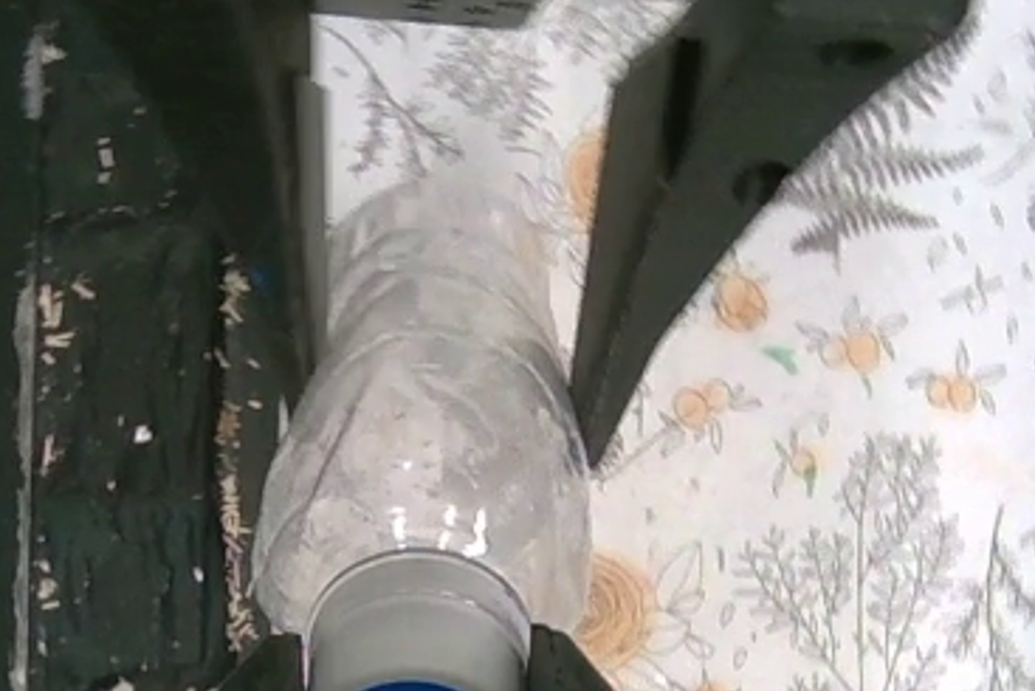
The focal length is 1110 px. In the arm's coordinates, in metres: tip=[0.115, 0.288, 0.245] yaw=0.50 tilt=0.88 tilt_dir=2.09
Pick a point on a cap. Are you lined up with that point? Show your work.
Cap: pixel (418, 633)
Spot straight below the gripper: (419, 654)
Offset right in the picture: about 0.001 m
Offset up in the picture: about 0.004 m
Picture right, in the arm's axes = (cos(yaw), sin(yaw)) = (cos(0.50), sin(0.50)) = (0.878, 0.479)
Picture up, in the arm's axes = (-sin(yaw), cos(yaw)) = (-0.479, 0.878)
Move = offset right * picture right + offset up * picture up = 0.001 * (0.878, 0.479) + 0.004 * (-0.479, 0.878) = (-0.001, 0.004) m
Target = tip + move = (0.115, 0.288) + (-0.001, 0.004) = (0.114, 0.292) m
Distance to move = sqrt((-0.001)^2 + 0.004^2) = 0.004 m
Lined up (within 0.02 m)? 0.004 < 0.02, so yes
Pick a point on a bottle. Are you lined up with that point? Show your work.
Bottle: pixel (424, 511)
Spot straight below the gripper: (419, 654)
Offset right in the picture: about 0.000 m
Offset up in the picture: about 0.019 m
Picture right, in the arm's axes = (cos(yaw), sin(yaw)) = (cos(0.50), sin(0.50)) = (0.878, 0.479)
Picture up, in the arm's axes = (-sin(yaw), cos(yaw)) = (-0.479, 0.878)
Move = offset right * picture right + offset up * picture up = 0.000 * (0.878, 0.479) + 0.019 * (-0.479, 0.878) = (-0.009, 0.017) m
Target = tip + move = (0.115, 0.288) + (-0.009, 0.017) = (0.106, 0.305) m
Distance to move = sqrt((-0.009)^2 + 0.017^2) = 0.019 m
Lined up (within 0.02 m)? 0.019 < 0.02, so yes
